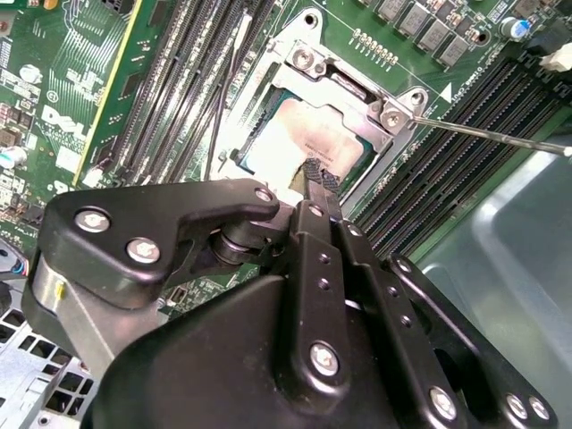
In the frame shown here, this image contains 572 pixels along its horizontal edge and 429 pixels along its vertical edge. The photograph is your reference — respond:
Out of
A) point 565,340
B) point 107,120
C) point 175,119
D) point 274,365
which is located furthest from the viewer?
point 175,119

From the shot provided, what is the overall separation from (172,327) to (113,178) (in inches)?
4.90

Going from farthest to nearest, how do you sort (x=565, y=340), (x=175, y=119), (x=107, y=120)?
(x=175, y=119) → (x=107, y=120) → (x=565, y=340)

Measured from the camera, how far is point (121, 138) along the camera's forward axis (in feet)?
0.533

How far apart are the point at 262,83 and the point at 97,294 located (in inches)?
4.40

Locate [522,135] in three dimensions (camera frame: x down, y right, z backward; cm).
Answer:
(-3.5, 10.7, -15.8)

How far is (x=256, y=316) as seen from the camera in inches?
2.92

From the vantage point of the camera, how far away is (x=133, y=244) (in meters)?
0.071

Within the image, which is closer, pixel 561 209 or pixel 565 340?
pixel 565 340

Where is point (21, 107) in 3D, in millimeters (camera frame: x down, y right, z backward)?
(-49, -123, -163)

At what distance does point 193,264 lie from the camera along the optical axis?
0.101 m

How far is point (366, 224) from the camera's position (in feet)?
0.610

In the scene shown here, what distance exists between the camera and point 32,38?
14.7cm

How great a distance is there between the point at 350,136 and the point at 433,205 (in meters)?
0.059

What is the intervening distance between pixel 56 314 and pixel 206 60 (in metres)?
0.113

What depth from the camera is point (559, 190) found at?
5.87 inches

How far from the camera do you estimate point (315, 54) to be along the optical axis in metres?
0.142

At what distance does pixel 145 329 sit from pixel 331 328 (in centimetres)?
3.6

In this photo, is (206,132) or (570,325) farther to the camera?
(206,132)

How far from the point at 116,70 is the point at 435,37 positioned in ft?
0.389

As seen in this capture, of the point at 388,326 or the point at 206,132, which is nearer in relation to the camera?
the point at 388,326

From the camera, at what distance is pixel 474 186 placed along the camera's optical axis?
17.2 cm

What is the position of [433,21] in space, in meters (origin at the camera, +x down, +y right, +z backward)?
(-0.074, 0.057, -0.135)
